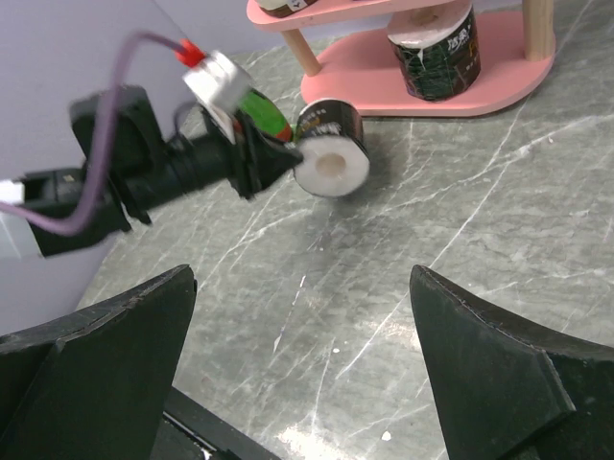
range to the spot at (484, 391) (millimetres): 83
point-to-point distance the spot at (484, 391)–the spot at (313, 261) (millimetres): 448
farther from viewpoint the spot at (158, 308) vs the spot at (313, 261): spot at (313, 261)
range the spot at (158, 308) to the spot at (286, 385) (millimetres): 386
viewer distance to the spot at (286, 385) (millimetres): 462
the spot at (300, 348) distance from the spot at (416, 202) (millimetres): 239
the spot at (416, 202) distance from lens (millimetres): 491
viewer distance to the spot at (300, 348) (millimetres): 476
